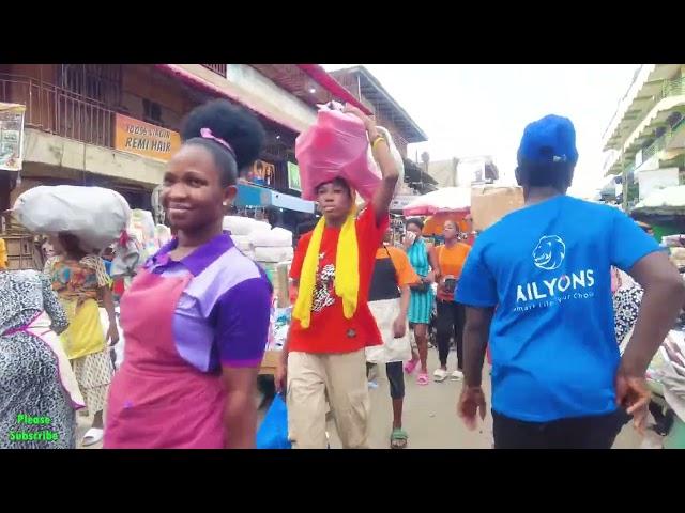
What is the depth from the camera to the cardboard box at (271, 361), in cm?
480.1
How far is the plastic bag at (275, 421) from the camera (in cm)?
287.9
